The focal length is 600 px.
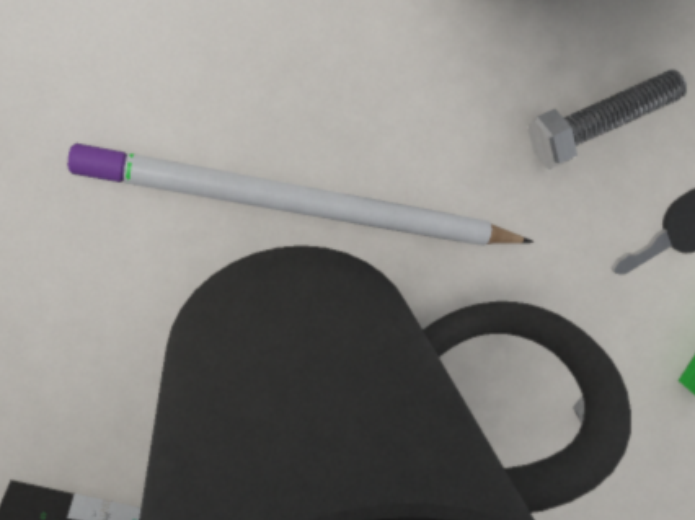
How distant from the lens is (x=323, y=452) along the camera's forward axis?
0.104 metres

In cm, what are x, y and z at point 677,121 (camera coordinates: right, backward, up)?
(10.9, -19.6, 4.6)

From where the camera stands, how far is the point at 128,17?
0.154m

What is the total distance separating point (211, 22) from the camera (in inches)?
6.21

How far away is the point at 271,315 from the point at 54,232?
72 mm

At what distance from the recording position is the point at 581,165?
0.196 m

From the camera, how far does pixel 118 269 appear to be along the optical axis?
18.0 centimetres

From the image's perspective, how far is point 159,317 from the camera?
18.9 centimetres

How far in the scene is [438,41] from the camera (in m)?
0.171

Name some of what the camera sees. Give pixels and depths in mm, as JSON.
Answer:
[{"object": "pen", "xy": [281, 196], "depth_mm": 172}, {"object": "bolt", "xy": [599, 118], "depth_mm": 177}, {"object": "key", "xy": [682, 227], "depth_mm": 210}, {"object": "mug", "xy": [335, 440], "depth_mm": 107}]

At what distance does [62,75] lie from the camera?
0.156 meters

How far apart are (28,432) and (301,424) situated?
0.132m

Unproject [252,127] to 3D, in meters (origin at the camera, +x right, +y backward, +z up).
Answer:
(-0.027, -0.171, 0.038)

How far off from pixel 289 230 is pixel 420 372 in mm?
69
